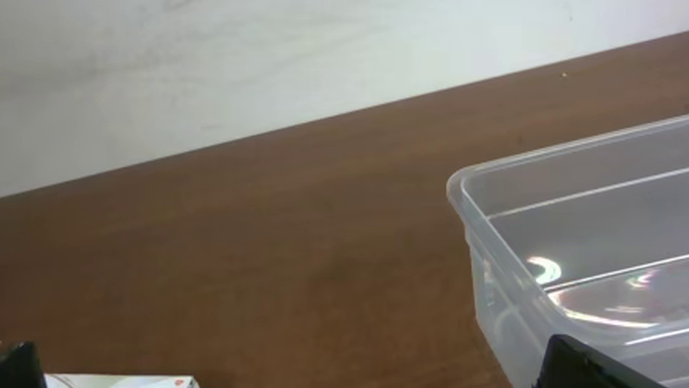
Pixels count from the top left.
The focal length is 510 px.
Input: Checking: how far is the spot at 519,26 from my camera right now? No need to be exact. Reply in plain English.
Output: 64 cm, roughly.
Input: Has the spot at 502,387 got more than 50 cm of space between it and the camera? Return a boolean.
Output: False
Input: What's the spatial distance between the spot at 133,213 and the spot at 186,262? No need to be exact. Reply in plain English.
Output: Best guess: 12 cm.
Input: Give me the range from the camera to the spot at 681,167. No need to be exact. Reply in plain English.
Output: I'd estimate 31 cm.
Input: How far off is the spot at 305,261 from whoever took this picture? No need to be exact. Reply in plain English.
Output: That's 41 cm.
